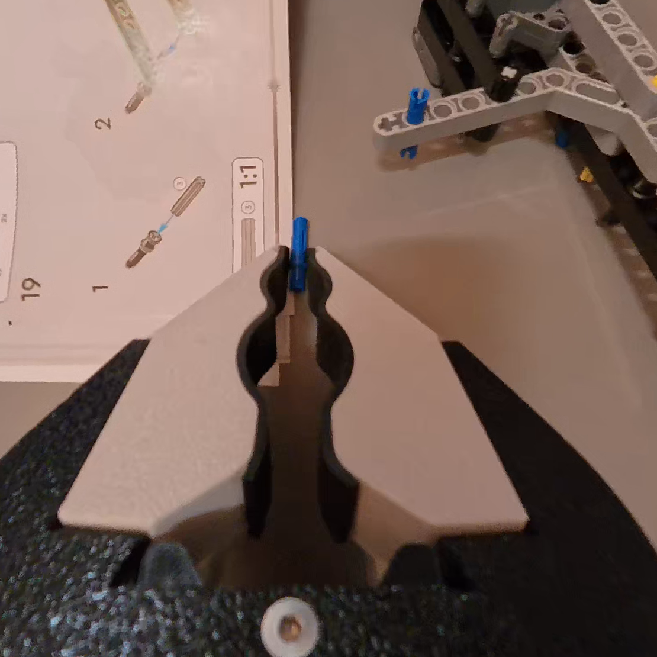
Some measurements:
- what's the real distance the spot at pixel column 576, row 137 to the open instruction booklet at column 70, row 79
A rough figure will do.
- My estimate is 166mm.
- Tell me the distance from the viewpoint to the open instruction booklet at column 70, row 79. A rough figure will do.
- Depth: 150mm.
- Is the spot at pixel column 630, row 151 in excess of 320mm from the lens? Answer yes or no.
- no
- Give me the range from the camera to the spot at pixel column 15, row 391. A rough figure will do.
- I'd say 141mm.
